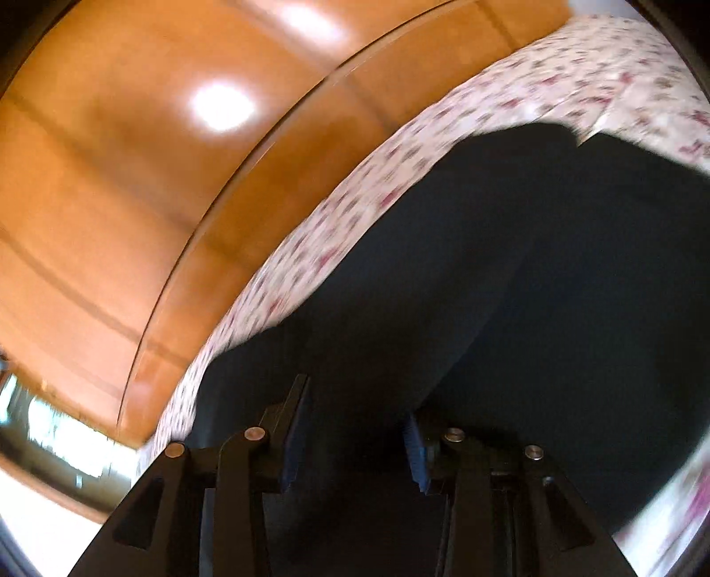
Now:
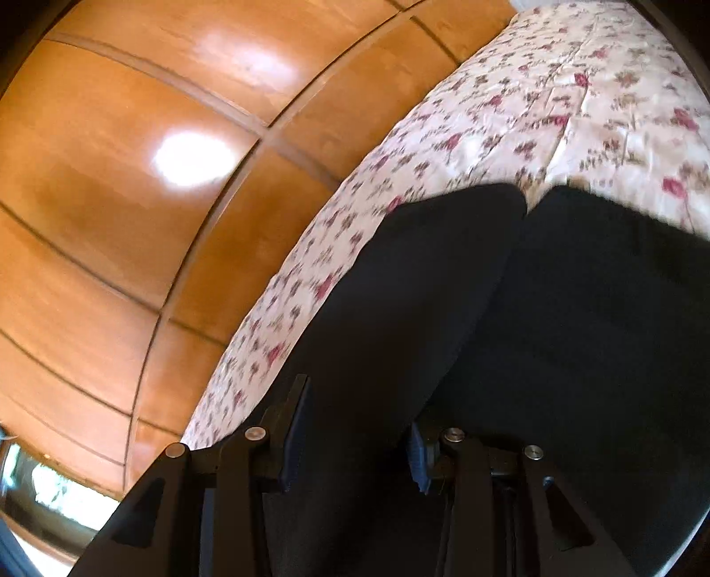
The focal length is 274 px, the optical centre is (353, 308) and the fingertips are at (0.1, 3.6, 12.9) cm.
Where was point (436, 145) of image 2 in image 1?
[497, 104]
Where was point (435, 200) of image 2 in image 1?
[499, 132]
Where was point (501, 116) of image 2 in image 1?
[554, 92]
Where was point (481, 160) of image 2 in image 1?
[538, 117]
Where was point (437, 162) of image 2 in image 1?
[499, 115]
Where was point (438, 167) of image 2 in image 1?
[500, 118]
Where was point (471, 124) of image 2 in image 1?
[529, 94]
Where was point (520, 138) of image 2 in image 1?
[571, 107]
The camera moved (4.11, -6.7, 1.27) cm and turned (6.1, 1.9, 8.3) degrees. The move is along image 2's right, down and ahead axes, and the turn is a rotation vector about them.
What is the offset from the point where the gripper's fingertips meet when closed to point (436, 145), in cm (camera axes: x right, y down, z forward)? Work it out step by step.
In image 1: (497, 104)
Lens distortion: too large to triangulate
Depth ~ 23.7 cm
Right of the camera ~ 8.7 cm
Down from the camera ~ -16.9 cm
Offset = (right, down, depth) - fingertips = (8.7, -16.9, 23.7) - (0.1, 3.6, 12.9) = (8.6, -20.5, 10.8) cm
Between the fingers? no
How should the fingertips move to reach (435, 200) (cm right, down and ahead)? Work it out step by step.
In image 1: (499, 132)
Lens distortion: too large to triangulate
Depth ~ 17.9 cm
Right of the camera ~ 5.9 cm
Down from the camera ~ -7.8 cm
Offset = (right, down, depth) - fingertips = (5.9, -7.8, 17.9) - (0.1, 3.6, 12.9) = (5.8, -11.4, 5.0) cm
Between the fingers? no
